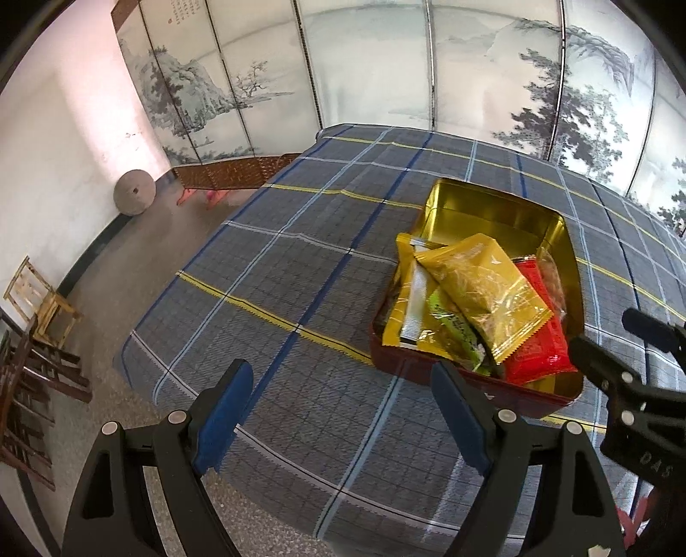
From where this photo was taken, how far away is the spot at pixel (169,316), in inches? Roughly 10.8 inches
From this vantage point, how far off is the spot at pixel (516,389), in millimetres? Roughly 138 millimetres
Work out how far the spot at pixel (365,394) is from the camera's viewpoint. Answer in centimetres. Roughly 20.0 centimetres
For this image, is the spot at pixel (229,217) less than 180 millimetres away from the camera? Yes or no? No
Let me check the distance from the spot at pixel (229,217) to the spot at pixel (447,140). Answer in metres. Roughly 0.476 metres
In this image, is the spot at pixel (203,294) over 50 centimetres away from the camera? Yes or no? No
